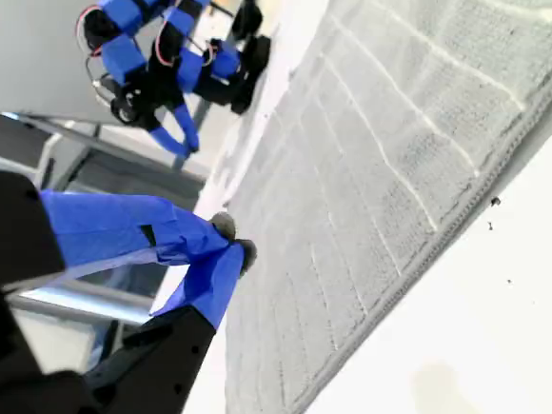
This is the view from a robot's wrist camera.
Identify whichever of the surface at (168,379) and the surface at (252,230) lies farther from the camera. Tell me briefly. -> That's the surface at (252,230).
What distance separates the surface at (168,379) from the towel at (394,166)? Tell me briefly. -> My estimate is 6.3 in.
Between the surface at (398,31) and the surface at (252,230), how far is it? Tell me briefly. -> My estimate is 8.2 in.
